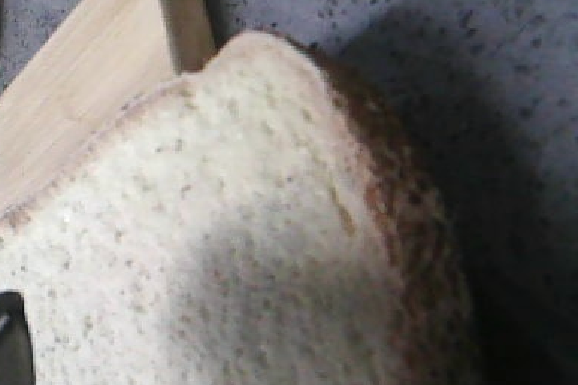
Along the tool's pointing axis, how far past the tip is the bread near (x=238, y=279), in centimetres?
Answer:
1.4 centimetres
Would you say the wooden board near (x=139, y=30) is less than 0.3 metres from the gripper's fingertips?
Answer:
Yes
